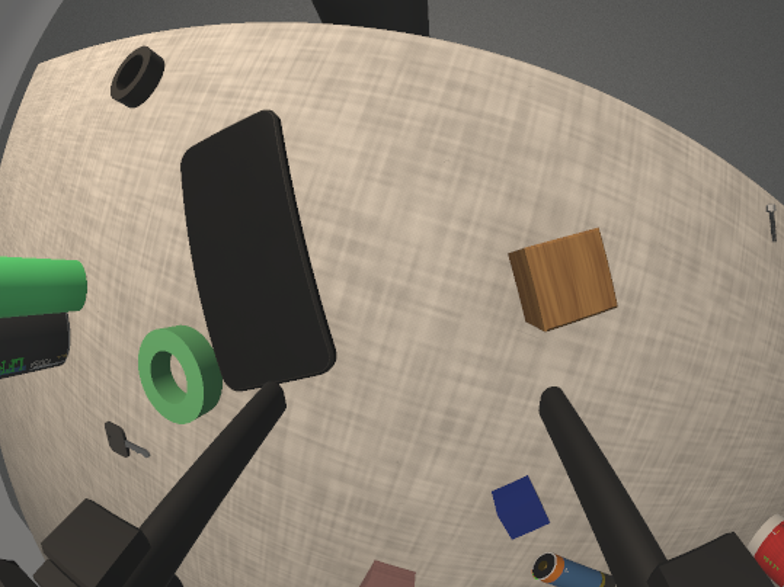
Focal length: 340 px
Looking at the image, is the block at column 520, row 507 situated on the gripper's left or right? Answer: right
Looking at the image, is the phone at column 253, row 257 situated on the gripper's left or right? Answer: left
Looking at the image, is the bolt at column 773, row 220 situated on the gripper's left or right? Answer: right
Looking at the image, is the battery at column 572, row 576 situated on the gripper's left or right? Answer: right
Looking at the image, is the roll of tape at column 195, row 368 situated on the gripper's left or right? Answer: left
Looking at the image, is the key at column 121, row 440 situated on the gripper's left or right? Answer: left
